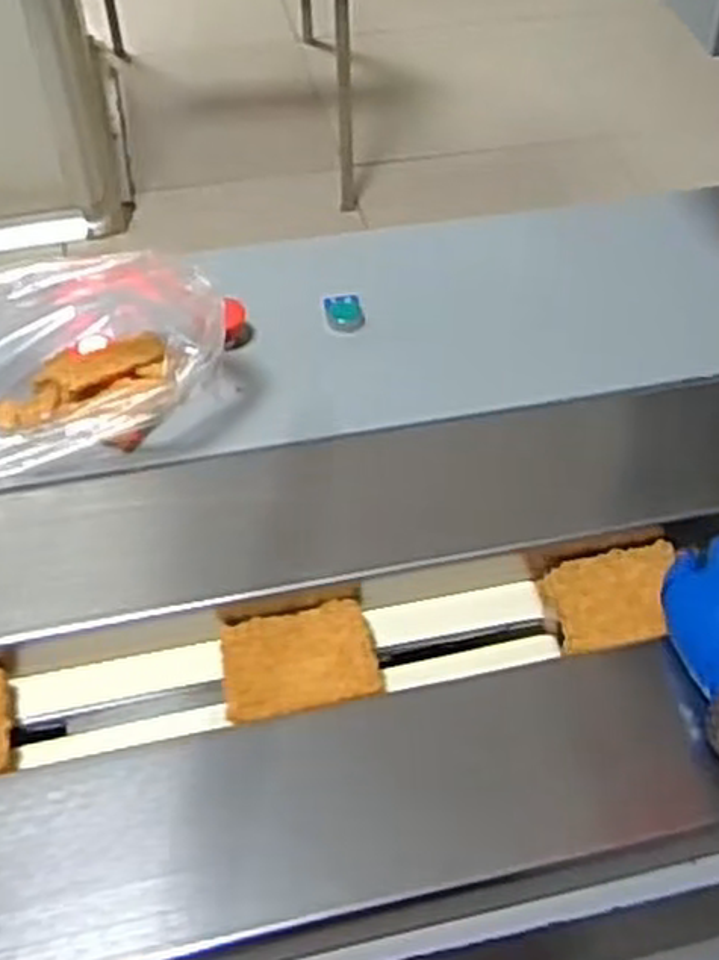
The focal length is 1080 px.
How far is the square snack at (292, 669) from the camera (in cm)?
65.8
